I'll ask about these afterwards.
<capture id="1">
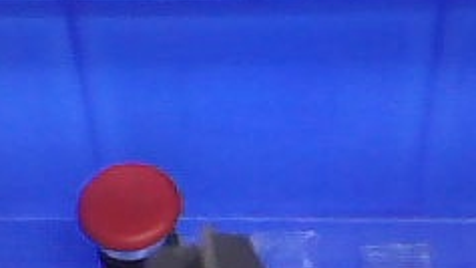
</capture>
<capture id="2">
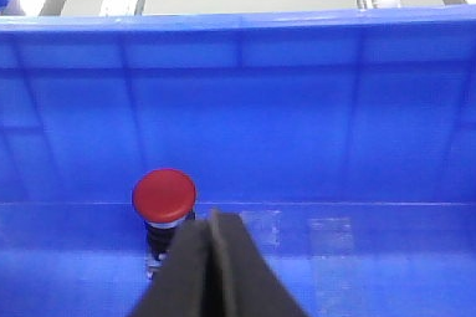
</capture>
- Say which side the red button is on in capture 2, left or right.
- left
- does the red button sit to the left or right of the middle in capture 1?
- left
